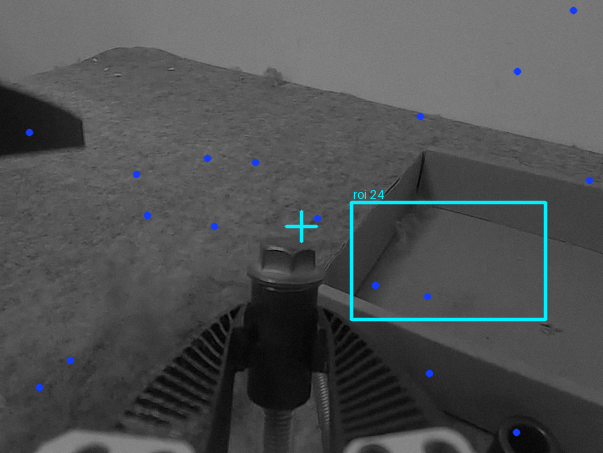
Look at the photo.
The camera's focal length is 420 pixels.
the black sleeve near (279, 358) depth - 4.6 inches
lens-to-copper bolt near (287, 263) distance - 4.4 inches
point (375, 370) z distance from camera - 3.7 inches
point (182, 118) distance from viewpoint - 16.8 inches
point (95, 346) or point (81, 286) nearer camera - Point (95, 346)
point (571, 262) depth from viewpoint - 10.4 inches
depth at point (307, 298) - 4.5 inches
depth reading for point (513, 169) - 10.9 inches
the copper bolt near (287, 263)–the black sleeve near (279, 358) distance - 1.1 inches
